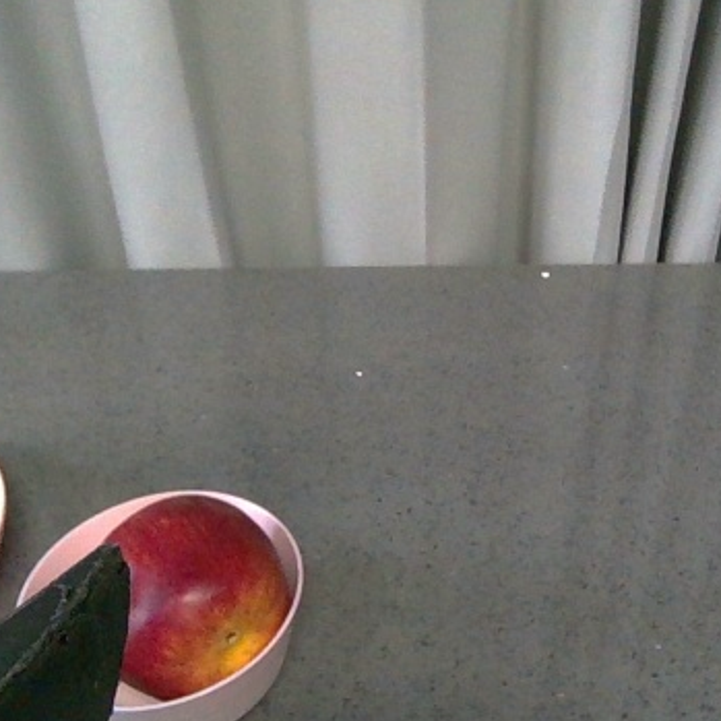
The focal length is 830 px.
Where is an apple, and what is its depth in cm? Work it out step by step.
Position in the image: (209, 591)
Endpoints: (189, 495), (212, 682)
Span in pixels = √((212 − 189)² + (682 − 495)²) = 188 px
Actual span ≈ 7.5 cm
Depth = focal length × actual span / span in pixels = 830 × 7.5 / 188 = 33.1 cm
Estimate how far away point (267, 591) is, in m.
0.33
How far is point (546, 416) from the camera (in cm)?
52.5
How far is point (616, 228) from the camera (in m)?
0.68
